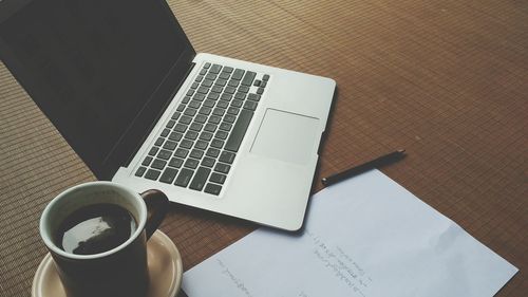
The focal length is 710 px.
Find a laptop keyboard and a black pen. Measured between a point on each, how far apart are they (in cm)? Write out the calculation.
Laptop keyboard: at (205, 130), depth ≈ 92.2 cm
Black pen: at (364, 167), depth ≈ 90.2 cm
Gap in the image plane ≈ 21.0 cm
Depth gap = 92.2 - 90.2 = 2.0 cm
Total distance = √(gap in the image plane² + depth gap²) = √(21.0² + 2.0²) = 21.1 cm
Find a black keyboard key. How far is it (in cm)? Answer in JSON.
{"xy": [239, 130], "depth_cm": 92.7}
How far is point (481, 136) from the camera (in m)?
0.951
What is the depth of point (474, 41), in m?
1.117
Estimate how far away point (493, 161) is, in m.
0.921
